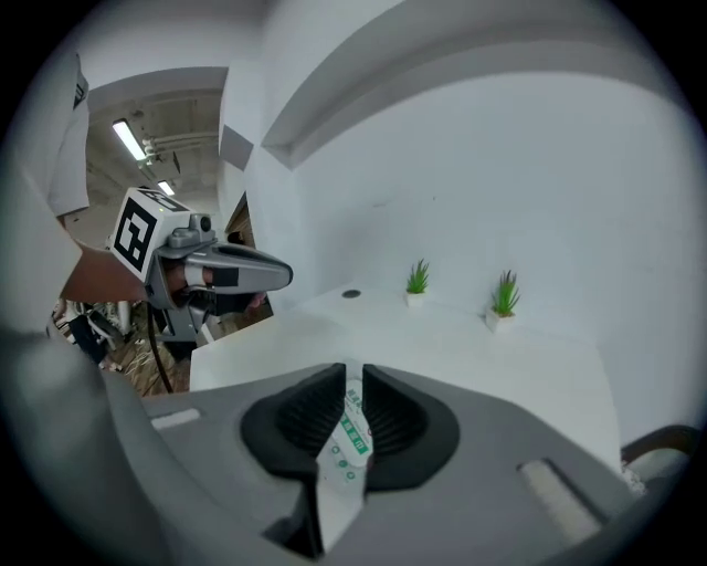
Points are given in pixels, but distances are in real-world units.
**How far are the spot at pixel (198, 293) and the spot at pixel (425, 354) from each other?**
14.9 inches.

**How far off is the spot at pixel (253, 150) from whoever took this picture?**
26.9 inches.

**what depth is the spot at pixel (198, 293) at**
6.2 inches.

**How far into the scene is the spot at pixel (355, 356), counting from the camera?**
12.6 inches.

